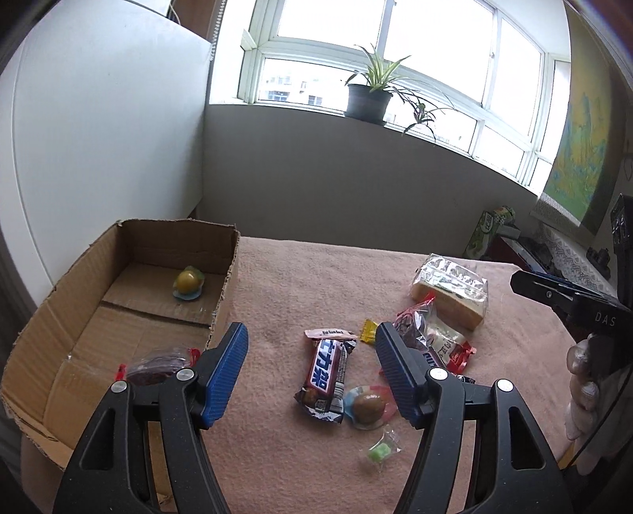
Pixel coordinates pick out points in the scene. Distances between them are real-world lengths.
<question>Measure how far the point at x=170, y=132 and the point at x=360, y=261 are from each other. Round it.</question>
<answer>48 centimeters</answer>
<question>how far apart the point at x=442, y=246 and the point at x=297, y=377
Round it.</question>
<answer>96 centimeters</answer>
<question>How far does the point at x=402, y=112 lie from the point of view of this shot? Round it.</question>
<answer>127 centimeters</answer>
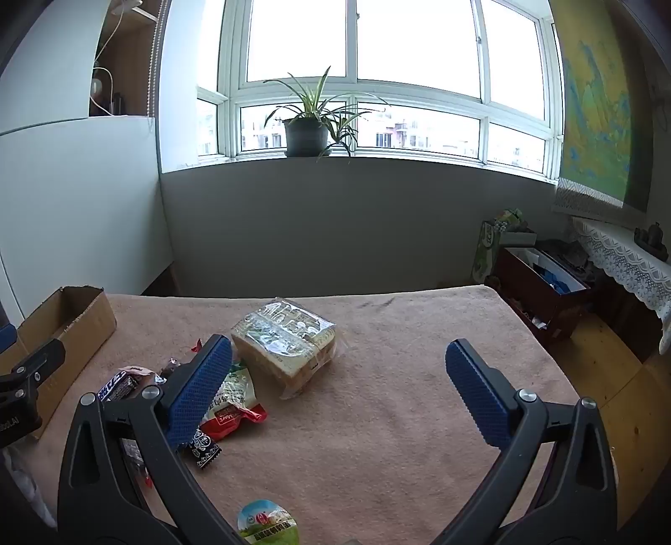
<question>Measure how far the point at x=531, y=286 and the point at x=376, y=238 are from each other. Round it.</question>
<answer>51 centimeters</answer>
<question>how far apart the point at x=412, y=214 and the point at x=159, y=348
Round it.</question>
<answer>76 centimeters</answer>
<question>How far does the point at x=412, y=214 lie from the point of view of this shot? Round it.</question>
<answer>79 centimeters</answer>
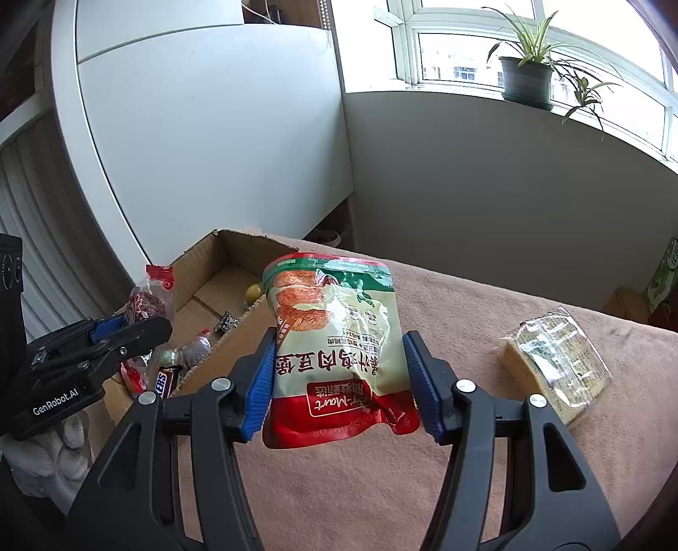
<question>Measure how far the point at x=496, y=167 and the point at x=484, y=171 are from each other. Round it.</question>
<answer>4 centimeters</answer>
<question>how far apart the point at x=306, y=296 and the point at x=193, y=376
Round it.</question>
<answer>13 centimeters</answer>
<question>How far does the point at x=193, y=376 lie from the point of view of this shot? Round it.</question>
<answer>17 centimeters</answer>
